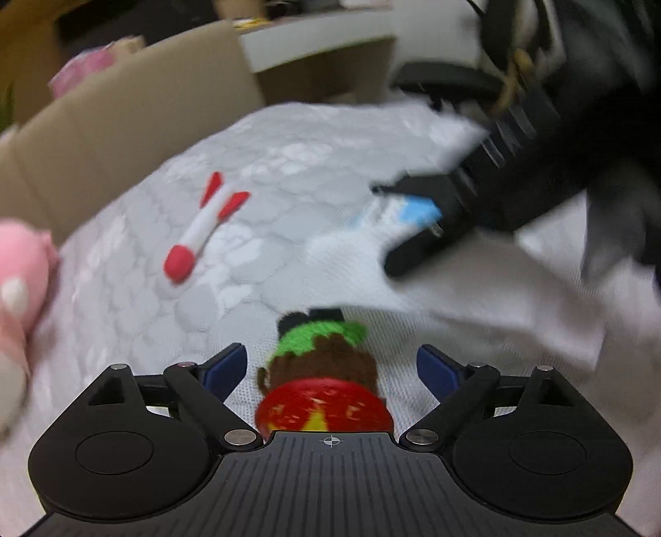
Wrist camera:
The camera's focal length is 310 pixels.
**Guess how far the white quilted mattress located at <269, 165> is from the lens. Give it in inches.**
About 18.8 in

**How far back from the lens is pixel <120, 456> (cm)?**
About 4.5 cm

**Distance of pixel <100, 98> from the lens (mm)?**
About 498 mm

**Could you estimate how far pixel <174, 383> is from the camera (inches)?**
About 3.1 in

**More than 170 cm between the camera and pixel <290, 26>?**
No

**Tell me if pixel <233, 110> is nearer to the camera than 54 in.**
Yes

